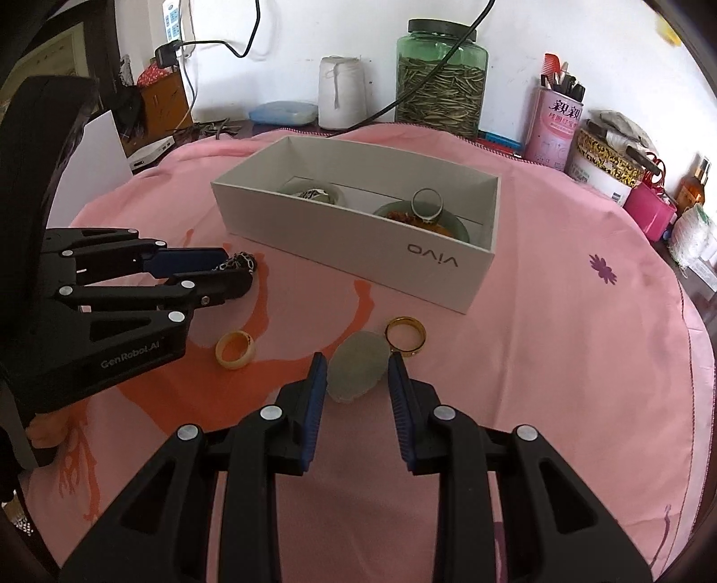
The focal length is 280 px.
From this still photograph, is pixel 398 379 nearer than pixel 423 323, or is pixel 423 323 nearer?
pixel 398 379

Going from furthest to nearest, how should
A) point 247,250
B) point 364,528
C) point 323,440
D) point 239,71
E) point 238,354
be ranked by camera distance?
point 239,71 → point 247,250 → point 238,354 → point 323,440 → point 364,528

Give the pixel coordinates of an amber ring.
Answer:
(236, 350)

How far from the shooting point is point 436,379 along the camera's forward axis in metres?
0.124

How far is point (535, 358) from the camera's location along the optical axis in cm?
12.5

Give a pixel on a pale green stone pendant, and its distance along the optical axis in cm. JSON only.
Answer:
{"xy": [357, 372], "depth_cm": 12.7}

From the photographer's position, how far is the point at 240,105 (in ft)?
1.451

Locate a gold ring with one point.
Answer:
[404, 336]

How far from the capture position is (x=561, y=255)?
17.6 cm

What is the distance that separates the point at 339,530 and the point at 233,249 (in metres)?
0.187

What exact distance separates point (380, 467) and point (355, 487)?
0.046ft

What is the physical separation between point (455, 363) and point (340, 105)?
0.364 metres

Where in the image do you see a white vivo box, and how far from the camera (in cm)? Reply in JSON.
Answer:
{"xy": [360, 250], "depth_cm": 14.9}

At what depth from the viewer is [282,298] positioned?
158 mm

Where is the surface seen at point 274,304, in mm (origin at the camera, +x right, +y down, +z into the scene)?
(-47, 6, 155)

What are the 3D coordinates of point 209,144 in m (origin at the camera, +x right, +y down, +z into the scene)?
(-0.202, -0.206, 0.300)

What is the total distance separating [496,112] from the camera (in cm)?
29.5

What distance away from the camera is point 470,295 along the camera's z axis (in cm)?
13.5

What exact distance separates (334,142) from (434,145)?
0.138m

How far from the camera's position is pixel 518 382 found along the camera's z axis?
119 mm

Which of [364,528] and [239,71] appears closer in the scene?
[364,528]
